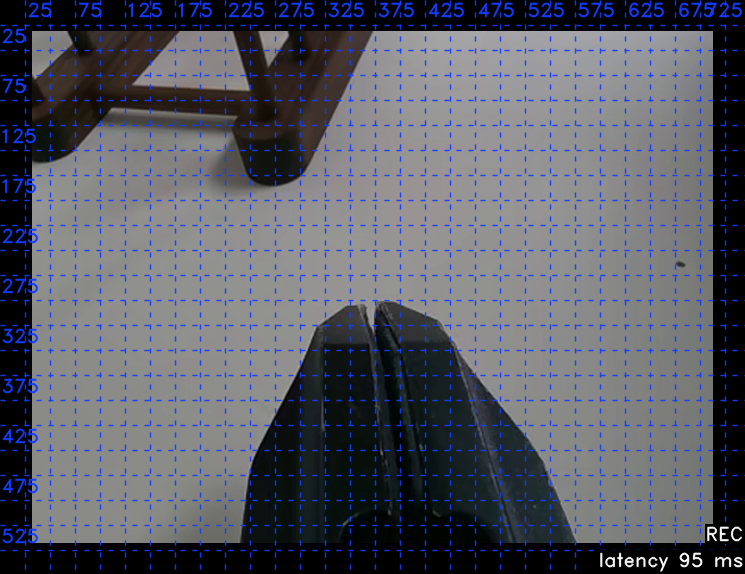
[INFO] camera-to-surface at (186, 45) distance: 0.279 meters
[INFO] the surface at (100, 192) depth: 0.213 meters
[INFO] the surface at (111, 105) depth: 0.238 meters
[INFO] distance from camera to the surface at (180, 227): 0.196 meters
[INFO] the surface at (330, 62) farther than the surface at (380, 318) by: 0.131 meters
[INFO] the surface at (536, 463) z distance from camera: 0.068 meters
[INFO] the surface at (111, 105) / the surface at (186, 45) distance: 0.060 meters
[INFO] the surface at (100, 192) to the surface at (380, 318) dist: 0.163 meters
